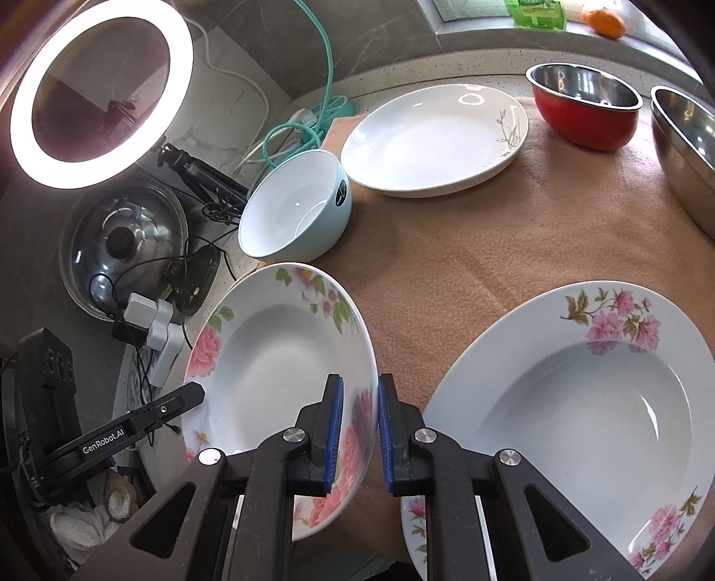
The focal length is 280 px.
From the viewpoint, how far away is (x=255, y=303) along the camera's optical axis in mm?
192

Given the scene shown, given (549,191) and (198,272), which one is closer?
(549,191)

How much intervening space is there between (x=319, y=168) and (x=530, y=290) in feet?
0.627

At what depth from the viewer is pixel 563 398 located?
0.369 ft

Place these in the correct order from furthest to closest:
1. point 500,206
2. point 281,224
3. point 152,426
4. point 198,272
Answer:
1. point 198,272
2. point 281,224
3. point 500,206
4. point 152,426

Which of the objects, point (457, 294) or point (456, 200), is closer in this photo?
point (457, 294)

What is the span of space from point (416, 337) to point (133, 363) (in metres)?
0.621

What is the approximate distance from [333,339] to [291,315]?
1.60 inches

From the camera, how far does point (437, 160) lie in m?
0.216

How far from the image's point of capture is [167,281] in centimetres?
46.1

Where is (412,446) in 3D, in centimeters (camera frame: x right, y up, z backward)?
(1.6, -4.1, -7.5)

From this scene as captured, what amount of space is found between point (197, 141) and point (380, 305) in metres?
0.447

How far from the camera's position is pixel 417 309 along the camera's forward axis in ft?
0.601

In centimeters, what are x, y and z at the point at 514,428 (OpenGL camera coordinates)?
(8.1, -6.1, -11.8)

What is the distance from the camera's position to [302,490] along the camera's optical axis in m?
0.065

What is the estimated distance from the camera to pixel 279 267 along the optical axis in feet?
0.561

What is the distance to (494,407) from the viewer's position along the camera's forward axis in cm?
12.1

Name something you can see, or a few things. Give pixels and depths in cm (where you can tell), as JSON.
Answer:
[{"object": "light blue bowl", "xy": [290, 210], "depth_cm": 24.1}, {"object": "red bowl", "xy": [585, 111]}, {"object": "steel bowl", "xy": [683, 143]}, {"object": "brown cloth", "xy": [469, 250], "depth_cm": 17.6}, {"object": "ring light", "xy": [99, 90]}, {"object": "glass pot lid", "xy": [120, 242]}]
